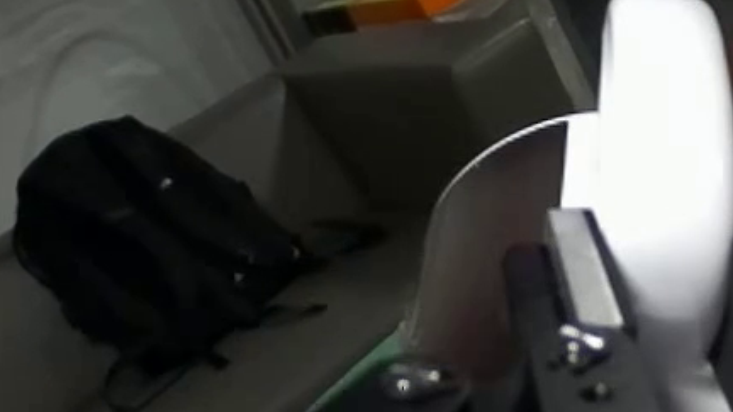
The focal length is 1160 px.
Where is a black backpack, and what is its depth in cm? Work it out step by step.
Position in the image: (153, 246)
Endpoints: (61, 303), (247, 187)
Apparent size = √((247 − 61)² + (303 − 187)²) = 219 px
Physical size ≈ 35.5 cm
Distance = focal length × physical size / apparent size = 1160 × 35.5 / 219 = 188.0 cm
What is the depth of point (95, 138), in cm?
199.1
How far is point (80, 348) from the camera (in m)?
1.936
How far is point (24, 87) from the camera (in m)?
2.550
